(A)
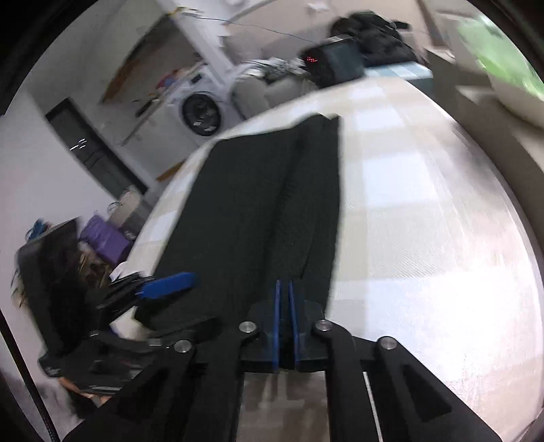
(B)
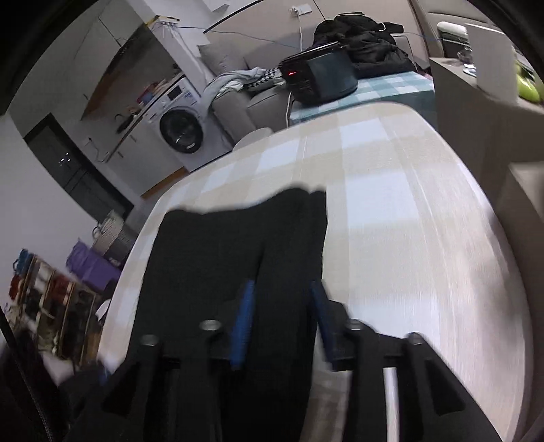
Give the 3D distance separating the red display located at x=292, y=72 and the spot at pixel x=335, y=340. 904 mm
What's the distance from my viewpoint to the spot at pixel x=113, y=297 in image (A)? 153 mm
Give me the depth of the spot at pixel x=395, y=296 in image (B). 142 mm
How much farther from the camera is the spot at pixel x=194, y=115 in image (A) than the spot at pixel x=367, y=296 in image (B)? 1767 mm
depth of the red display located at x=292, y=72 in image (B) 661 mm
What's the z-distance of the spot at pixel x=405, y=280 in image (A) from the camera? 128 mm
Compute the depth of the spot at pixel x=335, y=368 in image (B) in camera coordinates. 63 mm
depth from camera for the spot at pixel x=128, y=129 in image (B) 1911 mm
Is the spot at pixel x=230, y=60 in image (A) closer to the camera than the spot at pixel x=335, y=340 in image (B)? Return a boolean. false
